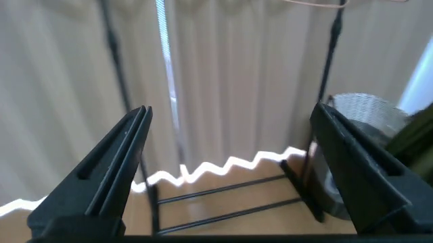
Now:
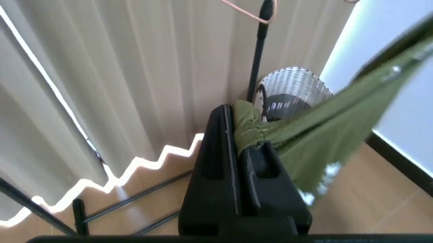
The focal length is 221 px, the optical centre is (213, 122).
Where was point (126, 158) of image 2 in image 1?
[199, 160]
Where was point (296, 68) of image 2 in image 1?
[365, 95]
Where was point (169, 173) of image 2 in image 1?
[232, 181]
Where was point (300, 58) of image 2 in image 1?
[370, 90]
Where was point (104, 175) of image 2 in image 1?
[179, 170]
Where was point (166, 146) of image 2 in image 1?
[230, 157]
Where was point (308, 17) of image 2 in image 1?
[377, 52]
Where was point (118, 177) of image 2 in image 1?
[190, 174]
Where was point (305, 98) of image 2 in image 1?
[377, 124]
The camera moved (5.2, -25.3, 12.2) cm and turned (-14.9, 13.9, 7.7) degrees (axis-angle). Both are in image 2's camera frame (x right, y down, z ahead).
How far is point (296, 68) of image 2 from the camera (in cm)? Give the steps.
Match in image 1: (365, 95)
Lens distortion: small
Without the rotation = (365, 95) rotated by (14.9, -13.9, -7.7) degrees = (296, 24)
Disparity in y = 24 - 68 = -44 px
Pixels from centre = 24 - 122 = -98 px
Depth = (focal length * move down - pixels from centre * move ahead) / disparity = (221 * (-25.3) - (-98) * 12.2) / (-44) = (-5591.3 - (-1195.6)) / (-44) = -4395.7 / (-44) = 99.9 cm
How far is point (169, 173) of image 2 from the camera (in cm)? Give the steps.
Match in image 1: (232, 181)
Lens distortion: small
Without the rotation = (232, 181) rotated by (14.9, -13.9, -7.7) degrees = (182, 123)
Disparity in y = 123 - 173 = -50 px
Pixels from centre = 123 - 122 = 1 px
Depth = (focal length * move down - pixels from centre * move ahead) / disparity = (221 * (-25.3) - 1 * 12.2) / (-50) = (-5591.3 - 12.2) / (-50) = -5603.5 / (-50) = 112.1 cm
